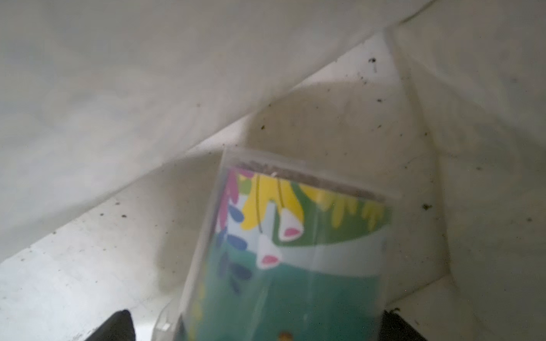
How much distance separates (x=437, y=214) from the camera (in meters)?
0.117

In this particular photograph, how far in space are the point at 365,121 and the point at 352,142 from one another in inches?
0.43

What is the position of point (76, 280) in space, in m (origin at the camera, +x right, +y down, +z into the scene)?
(-0.096, 0.050, 0.118)

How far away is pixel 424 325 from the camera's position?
0.365ft

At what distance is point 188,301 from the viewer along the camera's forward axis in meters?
0.094

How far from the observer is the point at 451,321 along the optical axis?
112 mm

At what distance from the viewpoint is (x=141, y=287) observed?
0.119 meters

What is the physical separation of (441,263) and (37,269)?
0.188 metres

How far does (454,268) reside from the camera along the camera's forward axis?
11.6 centimetres

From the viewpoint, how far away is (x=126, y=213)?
123mm

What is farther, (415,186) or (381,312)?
(415,186)

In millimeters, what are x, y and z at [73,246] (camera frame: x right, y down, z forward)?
(-98, 35, 120)

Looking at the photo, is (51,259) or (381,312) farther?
(51,259)

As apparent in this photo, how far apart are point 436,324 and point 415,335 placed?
0.139 ft

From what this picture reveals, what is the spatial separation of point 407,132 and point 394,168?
0.054ft

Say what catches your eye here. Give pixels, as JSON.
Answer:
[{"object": "cream canvas bag", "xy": [41, 74]}]

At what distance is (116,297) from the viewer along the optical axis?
11.8cm
